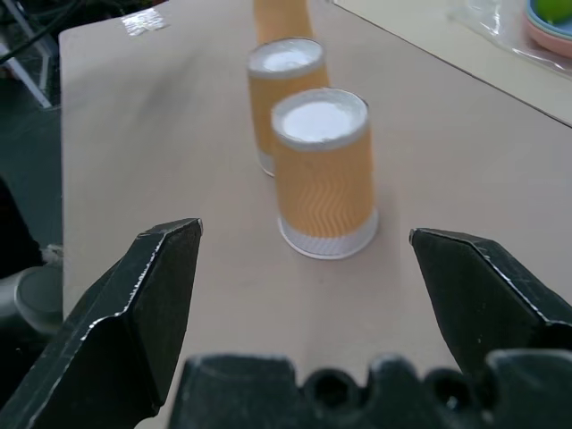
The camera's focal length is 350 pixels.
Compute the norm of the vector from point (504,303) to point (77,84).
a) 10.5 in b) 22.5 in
b)
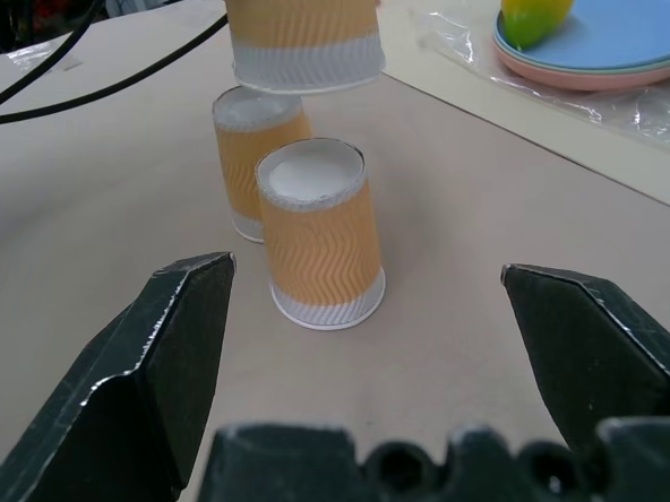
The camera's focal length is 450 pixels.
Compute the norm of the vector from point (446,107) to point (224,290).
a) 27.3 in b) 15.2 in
b)
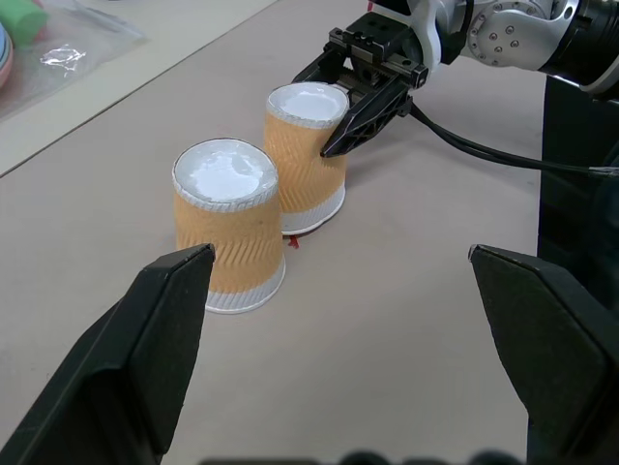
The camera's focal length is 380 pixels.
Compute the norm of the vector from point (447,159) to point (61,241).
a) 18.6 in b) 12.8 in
b)
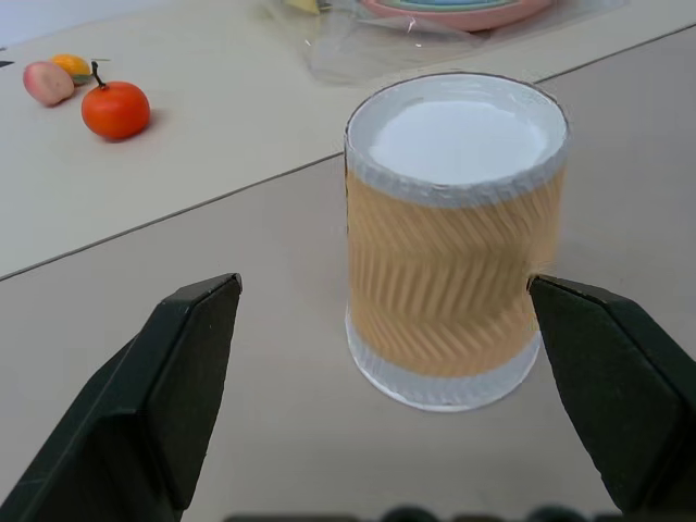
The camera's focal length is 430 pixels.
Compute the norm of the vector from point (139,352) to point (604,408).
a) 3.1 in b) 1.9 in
a)
